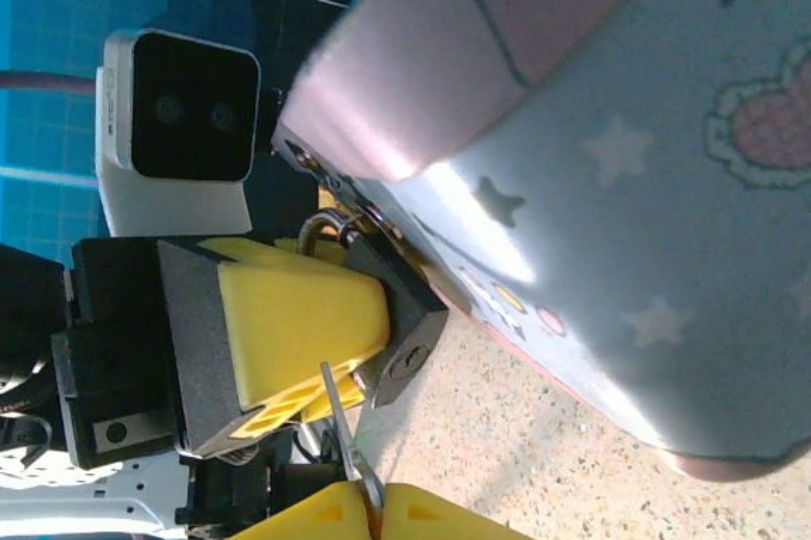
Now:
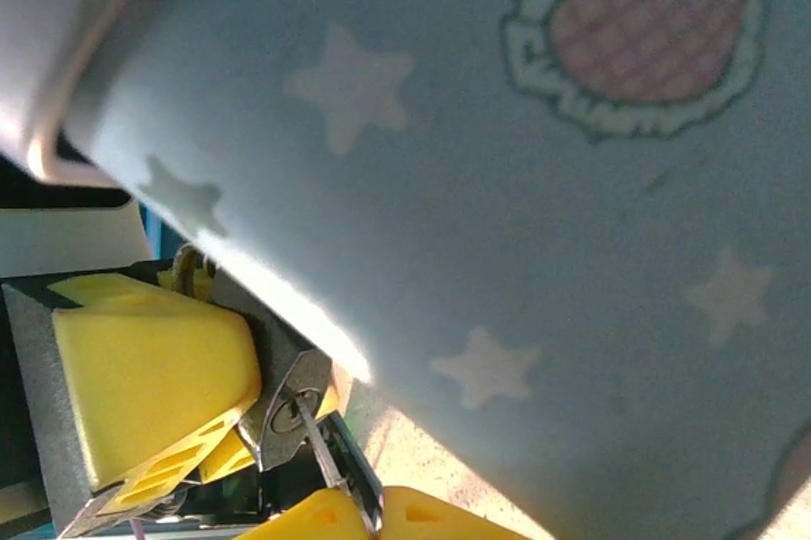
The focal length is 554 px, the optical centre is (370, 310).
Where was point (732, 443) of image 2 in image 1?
out of view
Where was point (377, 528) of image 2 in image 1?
moved
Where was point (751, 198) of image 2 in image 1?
out of view
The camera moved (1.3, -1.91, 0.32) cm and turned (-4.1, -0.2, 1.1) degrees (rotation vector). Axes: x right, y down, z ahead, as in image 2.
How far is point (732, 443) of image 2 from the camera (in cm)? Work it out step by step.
Match in image 1: out of view, so can't triangulate
Depth by eye ≈ 4.2 cm
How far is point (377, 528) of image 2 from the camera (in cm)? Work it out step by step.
Match in image 1: it moved, so can't triangulate
Depth by eye ≈ 7.5 cm
